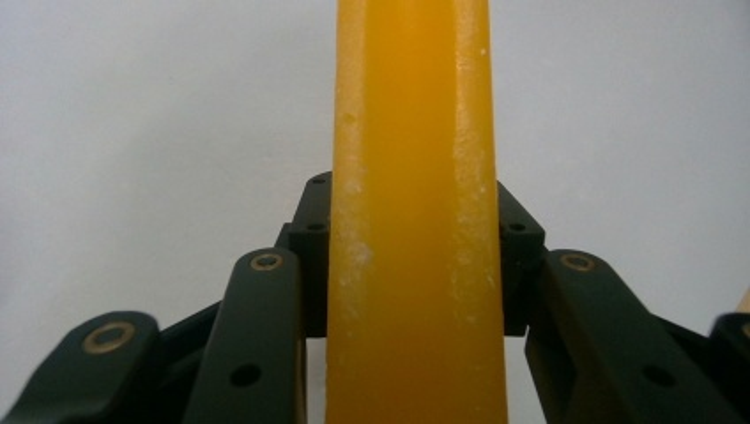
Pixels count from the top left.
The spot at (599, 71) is zero inches above the work surface.
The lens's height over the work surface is six inches.
